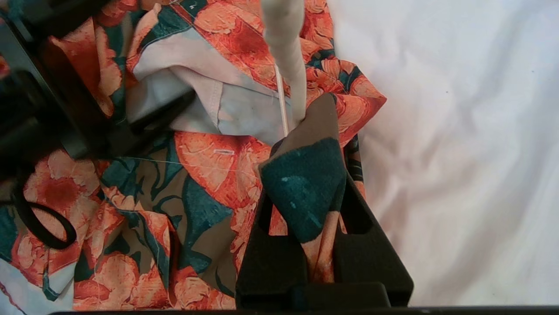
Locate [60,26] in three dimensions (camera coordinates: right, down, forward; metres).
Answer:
(-0.167, -0.100, 0.211)

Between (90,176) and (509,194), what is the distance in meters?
0.35

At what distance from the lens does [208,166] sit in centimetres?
23.2

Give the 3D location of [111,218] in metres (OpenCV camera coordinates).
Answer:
(-0.163, 0.058, 0.268)

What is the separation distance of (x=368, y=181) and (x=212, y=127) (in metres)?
0.13

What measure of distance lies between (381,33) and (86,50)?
25.5 centimetres

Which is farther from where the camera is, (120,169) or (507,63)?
(120,169)

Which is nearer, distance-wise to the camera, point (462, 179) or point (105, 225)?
point (462, 179)

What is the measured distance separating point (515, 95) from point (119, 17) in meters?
0.33

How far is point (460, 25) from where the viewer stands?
206 millimetres

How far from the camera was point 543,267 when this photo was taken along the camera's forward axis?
0.594 feet

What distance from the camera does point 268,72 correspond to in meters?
0.23

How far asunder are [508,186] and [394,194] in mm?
73

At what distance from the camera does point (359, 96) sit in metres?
0.19

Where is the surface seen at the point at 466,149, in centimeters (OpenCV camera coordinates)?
(12.9, -0.6, 19.5)

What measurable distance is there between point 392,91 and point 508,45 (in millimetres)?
82

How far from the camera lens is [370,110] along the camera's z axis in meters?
0.19

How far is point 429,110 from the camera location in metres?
0.20

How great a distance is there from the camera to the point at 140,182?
0.804 feet

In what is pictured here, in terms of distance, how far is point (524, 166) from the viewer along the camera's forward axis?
0.19 m

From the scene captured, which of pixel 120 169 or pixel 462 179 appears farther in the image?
pixel 120 169
